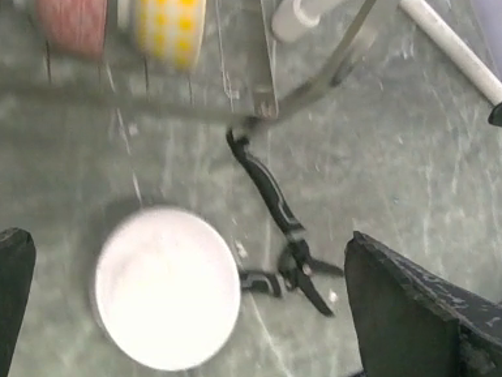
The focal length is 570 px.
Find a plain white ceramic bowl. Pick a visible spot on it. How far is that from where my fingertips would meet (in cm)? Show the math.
Where the fingertips would meet: pixel (186, 240), depth: about 14.9 cm
Plain white ceramic bowl: pixel (167, 288), depth: about 40.3 cm
Forward = object depth - fingertip depth = 40.3 - 14.9 = 25.4 cm
Right of the fingertips: about -2.4 cm
Down from the fingertips: about 6.4 cm
Distance = sqrt(forward^2 + right^2 + down^2) = sqrt(25.4^2 + (-2.4)^2 + 6.4^2) = 26.3 cm
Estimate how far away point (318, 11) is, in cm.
54.1
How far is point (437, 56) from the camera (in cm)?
73.5
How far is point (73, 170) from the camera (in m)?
0.43
